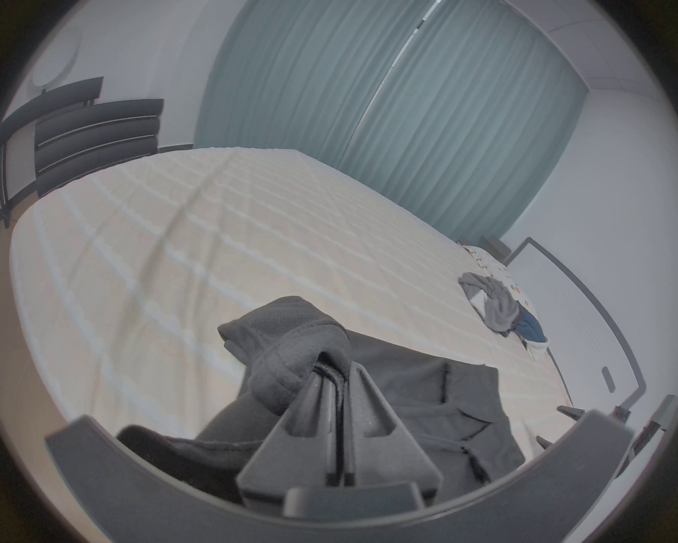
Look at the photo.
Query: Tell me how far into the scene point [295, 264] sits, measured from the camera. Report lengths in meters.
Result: 0.287 meters
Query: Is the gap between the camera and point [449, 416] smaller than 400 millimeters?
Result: yes
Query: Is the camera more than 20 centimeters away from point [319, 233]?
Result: yes
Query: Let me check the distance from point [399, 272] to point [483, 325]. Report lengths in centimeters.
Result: 33.6 centimeters
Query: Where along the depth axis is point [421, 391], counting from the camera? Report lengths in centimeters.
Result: 20.2 centimeters
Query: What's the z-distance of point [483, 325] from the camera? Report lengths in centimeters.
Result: 45.6 centimeters
